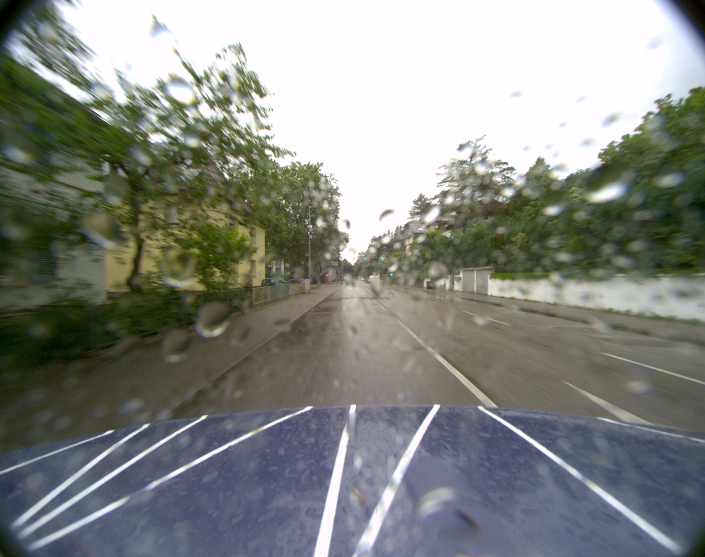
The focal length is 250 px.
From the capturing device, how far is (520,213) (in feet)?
99.5

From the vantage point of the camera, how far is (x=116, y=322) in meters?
5.02

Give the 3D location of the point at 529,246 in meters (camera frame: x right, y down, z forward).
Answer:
(11.00, -2.19, 15.46)

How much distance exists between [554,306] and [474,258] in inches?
562

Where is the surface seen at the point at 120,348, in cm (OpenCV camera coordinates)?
(-477, 137, 505)

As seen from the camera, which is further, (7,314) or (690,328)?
(690,328)

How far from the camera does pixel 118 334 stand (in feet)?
16.2

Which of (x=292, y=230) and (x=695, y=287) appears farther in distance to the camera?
(x=292, y=230)

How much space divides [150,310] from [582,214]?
17.3 metres

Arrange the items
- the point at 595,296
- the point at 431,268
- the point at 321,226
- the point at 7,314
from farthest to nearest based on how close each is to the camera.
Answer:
the point at 321,226
the point at 431,268
the point at 595,296
the point at 7,314

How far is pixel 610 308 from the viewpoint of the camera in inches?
411

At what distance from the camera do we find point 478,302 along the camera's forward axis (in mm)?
15207

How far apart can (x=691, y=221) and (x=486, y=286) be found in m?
13.2

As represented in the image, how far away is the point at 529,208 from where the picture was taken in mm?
29823

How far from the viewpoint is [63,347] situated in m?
4.51

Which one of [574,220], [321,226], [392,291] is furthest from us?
[321,226]

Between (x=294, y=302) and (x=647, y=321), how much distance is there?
53.5ft

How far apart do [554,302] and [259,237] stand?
2282 cm

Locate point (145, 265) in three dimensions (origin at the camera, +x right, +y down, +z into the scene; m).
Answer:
(-12.51, -0.93, 14.83)

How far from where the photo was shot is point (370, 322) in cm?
887

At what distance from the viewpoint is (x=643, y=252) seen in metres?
9.34

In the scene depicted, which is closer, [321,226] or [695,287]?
[695,287]

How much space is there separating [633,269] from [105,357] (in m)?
16.8
